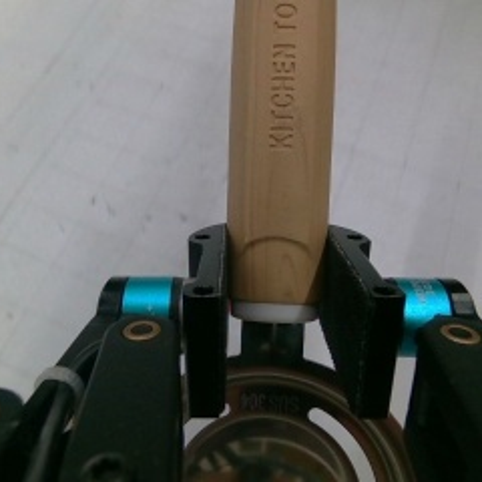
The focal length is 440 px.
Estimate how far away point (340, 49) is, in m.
0.22
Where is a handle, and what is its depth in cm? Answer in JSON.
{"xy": [280, 151], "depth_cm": 8.0}
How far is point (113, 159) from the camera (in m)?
0.19
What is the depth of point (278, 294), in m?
0.08
